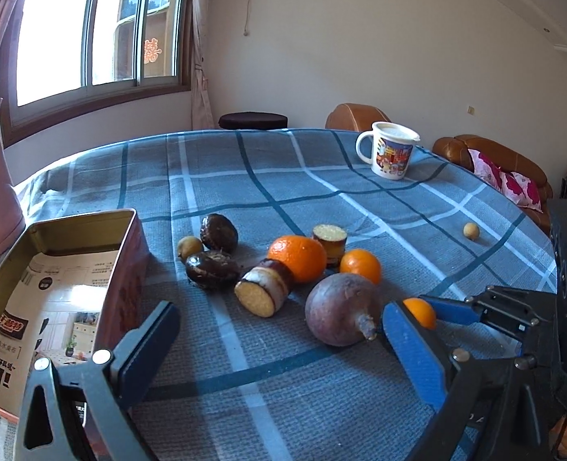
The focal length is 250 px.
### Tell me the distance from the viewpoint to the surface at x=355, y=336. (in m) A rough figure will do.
I'd estimate 0.14 m.

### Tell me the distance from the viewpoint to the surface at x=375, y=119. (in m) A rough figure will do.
Somewhere near 1.32 m.

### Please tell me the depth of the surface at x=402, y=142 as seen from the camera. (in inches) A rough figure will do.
The camera is 16 in from the surface at x=402, y=142.

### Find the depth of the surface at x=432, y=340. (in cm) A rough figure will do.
It's about 7 cm away.

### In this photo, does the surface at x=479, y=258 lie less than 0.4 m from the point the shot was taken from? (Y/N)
Y

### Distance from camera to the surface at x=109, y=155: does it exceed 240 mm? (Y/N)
Y

